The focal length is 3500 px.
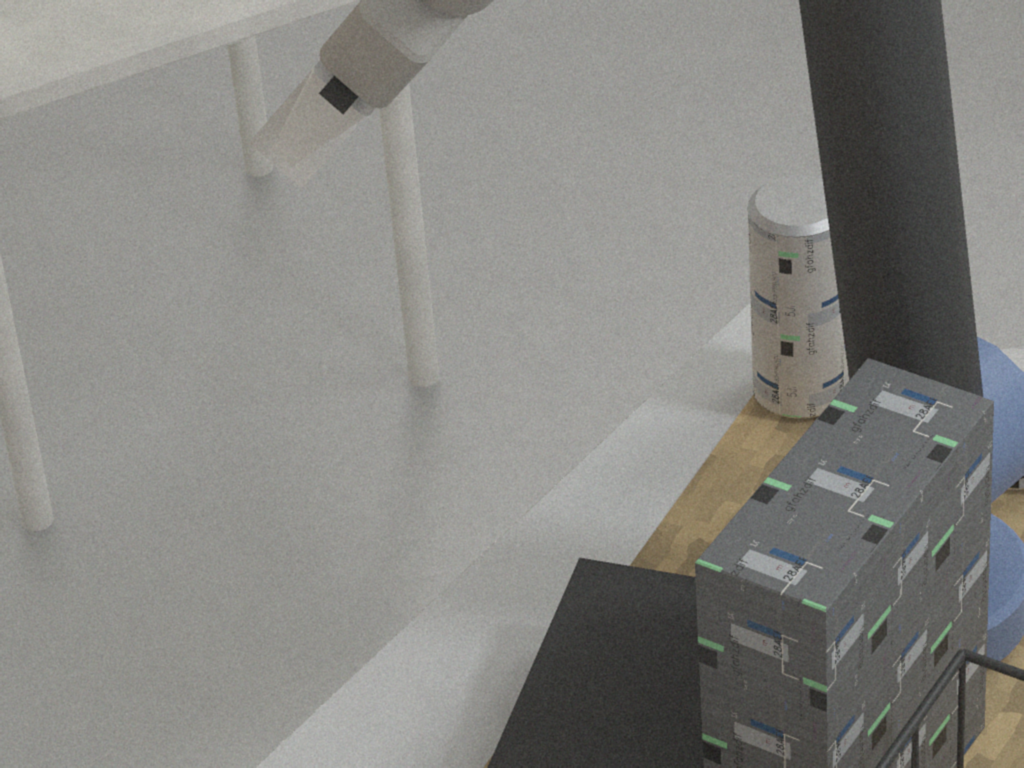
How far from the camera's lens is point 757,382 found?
1926mm

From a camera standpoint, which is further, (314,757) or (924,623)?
(314,757)

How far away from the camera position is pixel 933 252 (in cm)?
163.4

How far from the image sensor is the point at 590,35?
11.882ft

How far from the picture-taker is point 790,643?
5.013 ft

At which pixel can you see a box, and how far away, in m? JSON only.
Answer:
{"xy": [853, 585], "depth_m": 1.521}

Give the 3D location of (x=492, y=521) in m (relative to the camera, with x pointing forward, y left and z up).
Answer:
(3.054, 0.017, -0.120)

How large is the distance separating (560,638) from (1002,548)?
23.6 cm

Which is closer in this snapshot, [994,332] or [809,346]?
[809,346]

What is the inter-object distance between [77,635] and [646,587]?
1.30 meters

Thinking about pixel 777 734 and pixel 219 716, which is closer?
pixel 777 734

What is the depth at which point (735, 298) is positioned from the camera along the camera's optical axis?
3.27 m

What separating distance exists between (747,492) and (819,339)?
91 millimetres

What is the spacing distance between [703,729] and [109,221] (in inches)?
75.58

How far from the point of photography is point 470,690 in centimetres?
178.5

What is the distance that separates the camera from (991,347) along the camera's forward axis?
172.5cm

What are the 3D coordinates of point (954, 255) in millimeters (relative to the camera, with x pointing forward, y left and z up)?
(1644, -208, 60)

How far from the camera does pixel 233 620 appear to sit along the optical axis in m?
2.98
